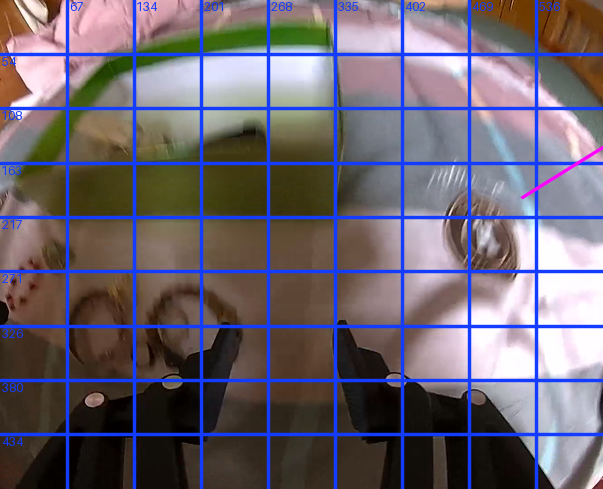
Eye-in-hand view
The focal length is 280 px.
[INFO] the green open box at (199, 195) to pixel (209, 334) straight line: 88 mm
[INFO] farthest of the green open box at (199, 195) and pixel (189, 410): the green open box at (199, 195)
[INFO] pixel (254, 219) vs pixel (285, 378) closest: pixel (285, 378)
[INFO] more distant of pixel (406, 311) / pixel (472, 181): pixel (472, 181)
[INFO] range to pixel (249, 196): 170 mm
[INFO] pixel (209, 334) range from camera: 158 mm
